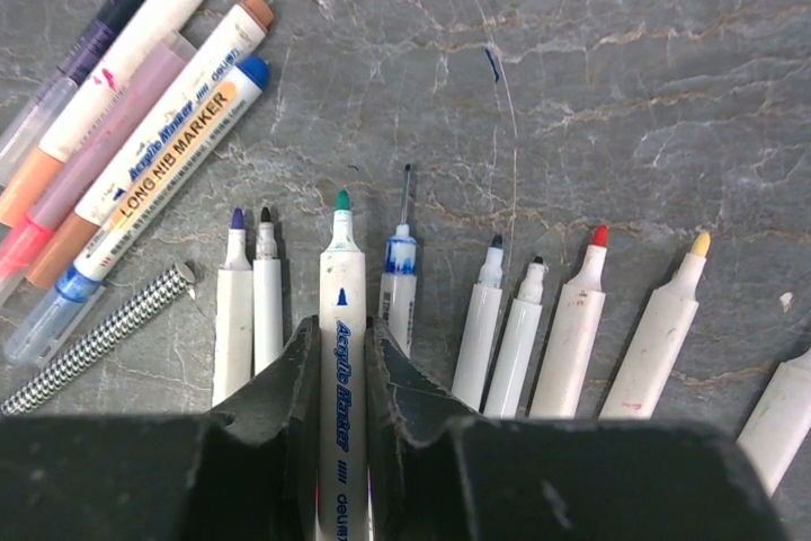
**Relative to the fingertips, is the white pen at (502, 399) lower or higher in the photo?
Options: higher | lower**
lower

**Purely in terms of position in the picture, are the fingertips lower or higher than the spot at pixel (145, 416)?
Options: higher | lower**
higher

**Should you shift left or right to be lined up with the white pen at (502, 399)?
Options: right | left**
right

